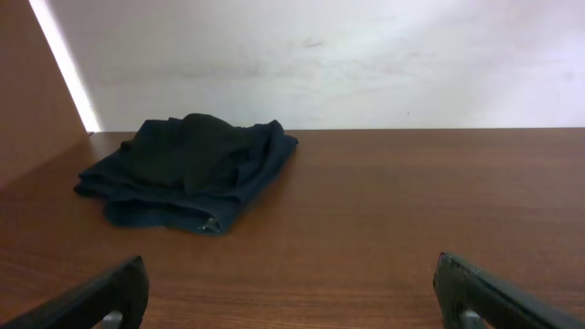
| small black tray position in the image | Not in view |
